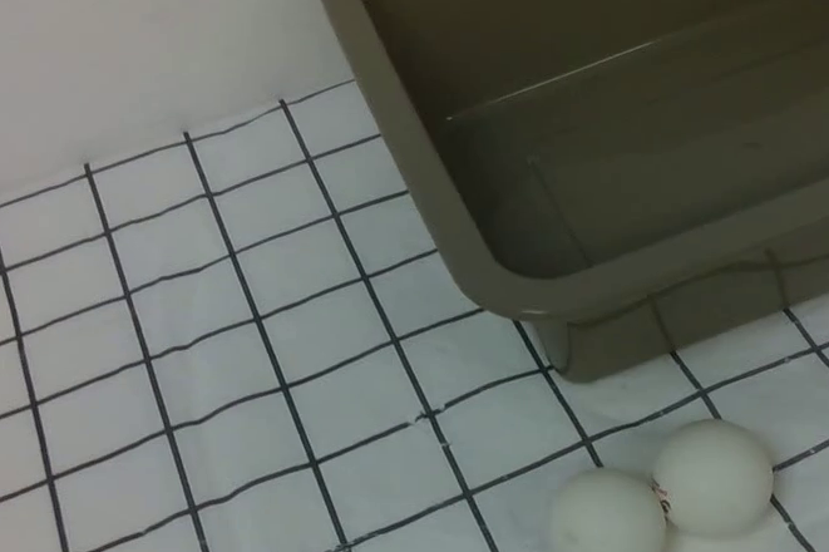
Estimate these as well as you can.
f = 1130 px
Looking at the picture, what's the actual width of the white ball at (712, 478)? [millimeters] The span of the white ball at (712, 478) from edge to edge is 38 mm.
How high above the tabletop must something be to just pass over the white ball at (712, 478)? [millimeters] The top of the white ball at (712, 478) is 34 mm above the tabletop.
